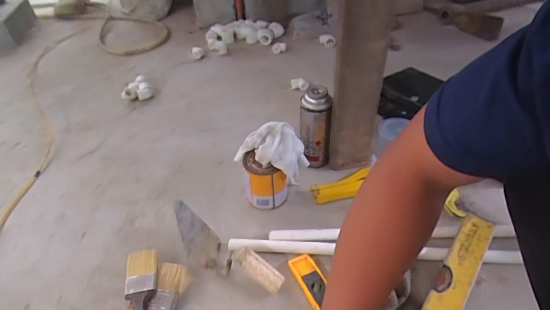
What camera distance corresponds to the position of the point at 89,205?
30.78 inches

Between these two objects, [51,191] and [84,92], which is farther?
[84,92]

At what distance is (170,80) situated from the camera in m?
1.23

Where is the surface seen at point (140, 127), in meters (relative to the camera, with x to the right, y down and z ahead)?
(-0.364, -0.076, 0.980)

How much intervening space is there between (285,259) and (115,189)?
434 mm

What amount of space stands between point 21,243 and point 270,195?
499 mm

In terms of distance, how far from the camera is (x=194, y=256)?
0.62 m

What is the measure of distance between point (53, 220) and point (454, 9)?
1.60m

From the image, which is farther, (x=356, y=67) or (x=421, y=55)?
(x=421, y=55)

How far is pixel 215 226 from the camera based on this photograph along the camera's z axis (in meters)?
0.72

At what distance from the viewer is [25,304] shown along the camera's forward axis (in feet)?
1.99

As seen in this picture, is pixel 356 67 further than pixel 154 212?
No

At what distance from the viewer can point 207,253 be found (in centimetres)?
63.4

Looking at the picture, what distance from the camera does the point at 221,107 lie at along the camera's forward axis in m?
1.02

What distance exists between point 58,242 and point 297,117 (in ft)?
2.04

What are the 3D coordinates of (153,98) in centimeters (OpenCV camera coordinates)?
(-38.9, -18.1, 115.8)

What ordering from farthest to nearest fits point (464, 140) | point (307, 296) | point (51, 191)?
point (51, 191), point (307, 296), point (464, 140)

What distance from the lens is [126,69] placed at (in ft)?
4.47

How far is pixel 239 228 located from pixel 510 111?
0.55 metres

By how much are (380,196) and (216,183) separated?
1.640 ft

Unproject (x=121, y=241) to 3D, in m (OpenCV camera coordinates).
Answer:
(-0.293, 0.166, 0.691)

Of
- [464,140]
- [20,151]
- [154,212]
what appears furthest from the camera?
[20,151]

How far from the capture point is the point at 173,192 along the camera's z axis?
78.6cm
